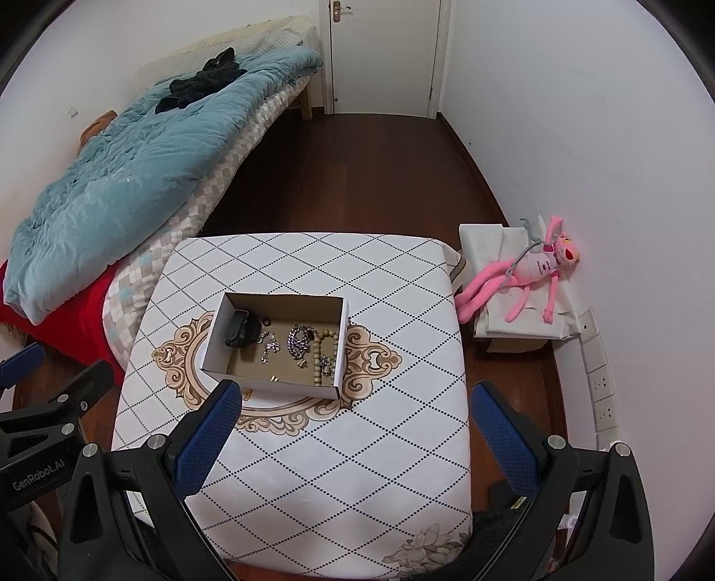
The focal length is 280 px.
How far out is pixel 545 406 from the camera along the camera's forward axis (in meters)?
0.731

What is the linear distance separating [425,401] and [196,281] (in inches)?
17.45

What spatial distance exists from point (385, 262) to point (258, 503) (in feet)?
1.403

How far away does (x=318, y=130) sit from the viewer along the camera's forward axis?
5.563 ft

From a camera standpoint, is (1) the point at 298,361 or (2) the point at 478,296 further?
(2) the point at 478,296

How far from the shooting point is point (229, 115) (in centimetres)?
67.6

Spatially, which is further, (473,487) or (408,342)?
(473,487)

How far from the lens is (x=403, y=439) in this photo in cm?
32.5

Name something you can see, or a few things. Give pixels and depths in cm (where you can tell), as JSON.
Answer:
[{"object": "pink plush toy", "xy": [532, 277], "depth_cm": 71.9}, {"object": "shallow cardboard box", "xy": [216, 333], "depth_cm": 33.9}, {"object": "bed", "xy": [133, 152]}, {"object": "beige bead bracelet", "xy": [322, 358]}, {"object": "small table", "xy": [393, 447], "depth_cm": 32.0}, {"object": "thin silver chain", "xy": [267, 344]}]

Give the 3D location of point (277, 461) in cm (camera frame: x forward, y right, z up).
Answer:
(30.7, -10.2, -20.6)

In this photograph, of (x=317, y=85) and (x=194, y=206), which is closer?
(x=194, y=206)

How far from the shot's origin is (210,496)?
271mm

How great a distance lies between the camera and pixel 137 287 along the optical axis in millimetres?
438

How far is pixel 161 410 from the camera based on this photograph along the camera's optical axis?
32.9cm

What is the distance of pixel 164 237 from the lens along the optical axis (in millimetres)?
510

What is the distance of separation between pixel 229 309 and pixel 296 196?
41.22 inches

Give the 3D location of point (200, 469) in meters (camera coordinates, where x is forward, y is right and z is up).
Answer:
(0.067, -0.051, -0.054)

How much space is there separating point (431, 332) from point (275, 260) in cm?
29.4
